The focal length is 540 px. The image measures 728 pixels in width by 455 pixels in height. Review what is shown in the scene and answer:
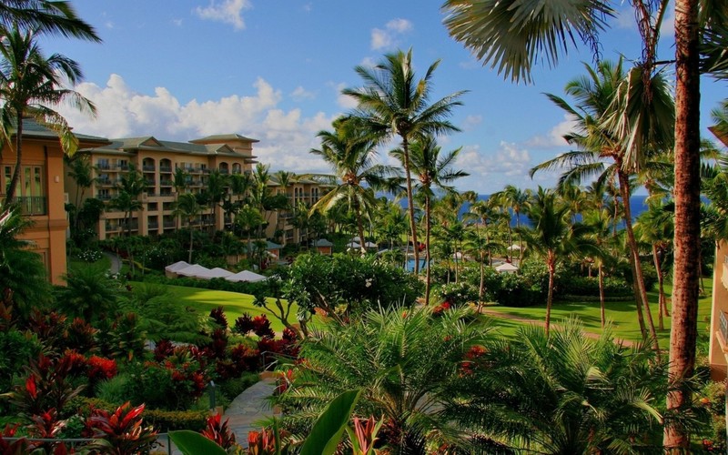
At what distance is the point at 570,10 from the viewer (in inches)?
205

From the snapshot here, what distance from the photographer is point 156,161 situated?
56000 mm

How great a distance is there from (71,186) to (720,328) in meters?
52.5

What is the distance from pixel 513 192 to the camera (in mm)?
60344

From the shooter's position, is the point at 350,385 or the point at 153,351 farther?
the point at 153,351

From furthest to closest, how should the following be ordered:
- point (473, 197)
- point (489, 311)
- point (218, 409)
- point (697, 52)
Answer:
point (473, 197) → point (489, 311) → point (218, 409) → point (697, 52)

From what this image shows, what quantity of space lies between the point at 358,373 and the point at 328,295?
735cm

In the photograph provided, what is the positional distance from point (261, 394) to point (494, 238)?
5278 centimetres

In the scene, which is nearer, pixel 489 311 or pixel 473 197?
pixel 489 311

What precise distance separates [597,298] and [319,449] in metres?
43.0

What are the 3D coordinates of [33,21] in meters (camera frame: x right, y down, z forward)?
(-8.91, -5.55, 14.48)

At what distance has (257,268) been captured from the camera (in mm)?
48000

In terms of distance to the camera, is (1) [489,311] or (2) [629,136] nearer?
(2) [629,136]

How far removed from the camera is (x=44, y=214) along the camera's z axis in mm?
20312

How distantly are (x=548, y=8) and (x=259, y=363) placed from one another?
12.3m

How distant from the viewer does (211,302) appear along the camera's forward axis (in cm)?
2605

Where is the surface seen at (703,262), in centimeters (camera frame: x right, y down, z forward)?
(2609, 269, 4128)

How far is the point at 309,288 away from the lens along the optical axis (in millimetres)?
14680

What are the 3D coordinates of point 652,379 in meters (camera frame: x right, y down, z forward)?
(3.58, 1.88, 6.68)

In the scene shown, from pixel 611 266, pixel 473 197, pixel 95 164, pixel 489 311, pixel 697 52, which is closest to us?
pixel 697 52

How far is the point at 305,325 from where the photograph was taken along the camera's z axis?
44.3 feet

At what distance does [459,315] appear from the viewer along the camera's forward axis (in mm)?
8023

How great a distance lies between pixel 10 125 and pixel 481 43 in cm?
1626
